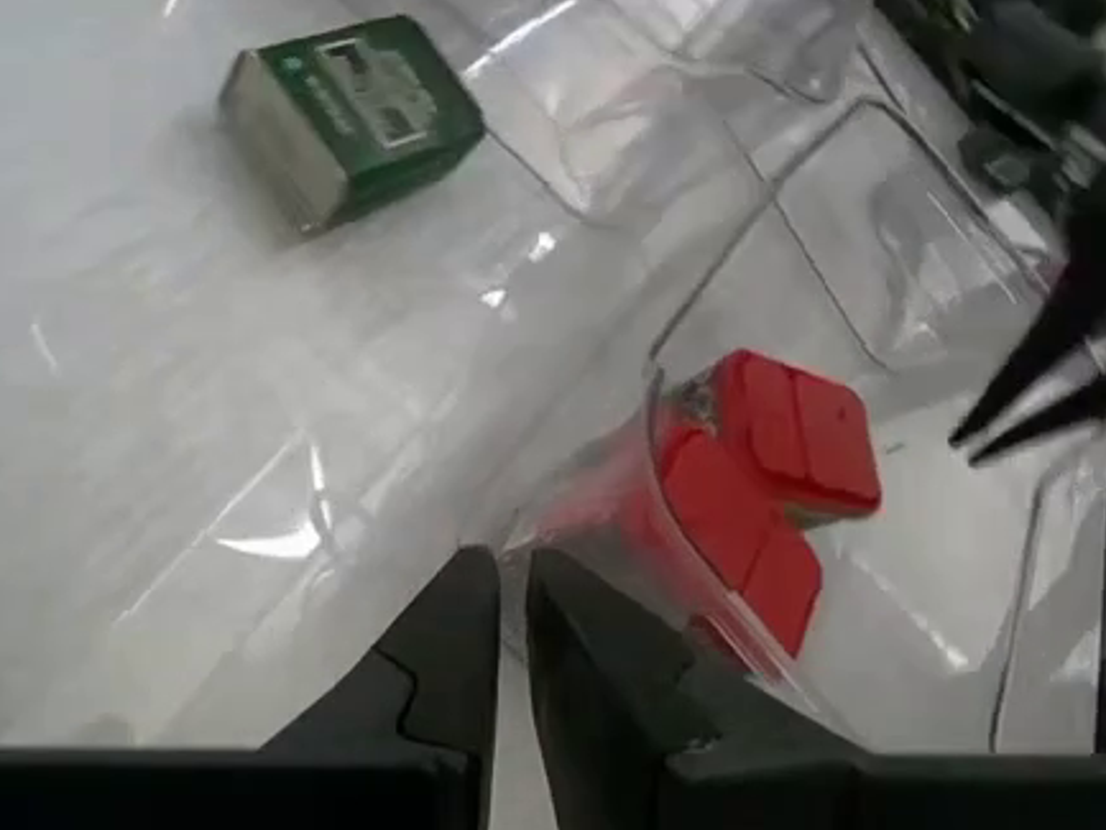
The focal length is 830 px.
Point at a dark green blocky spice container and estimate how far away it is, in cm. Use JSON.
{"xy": [348, 105], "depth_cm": 28.3}
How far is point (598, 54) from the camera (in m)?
0.424
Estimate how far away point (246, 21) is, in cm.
31.3
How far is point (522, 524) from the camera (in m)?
0.297
